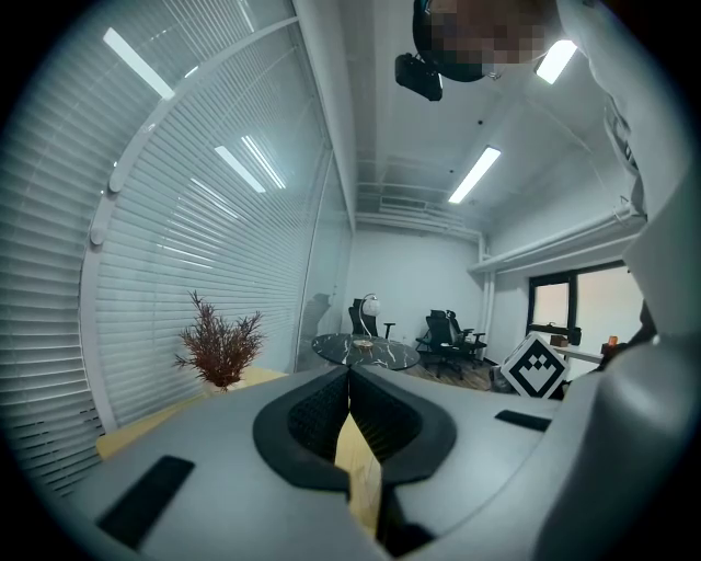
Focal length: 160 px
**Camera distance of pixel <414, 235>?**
Approximately 350.7 centimetres.

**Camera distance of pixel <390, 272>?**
Approximately 342.0 centimetres.

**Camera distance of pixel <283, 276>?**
Approximately 88.6 centimetres.

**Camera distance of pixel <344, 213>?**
Approximately 231.8 centimetres.

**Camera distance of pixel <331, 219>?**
Approximately 168.4 centimetres.

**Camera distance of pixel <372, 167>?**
Approximately 266.4 centimetres.

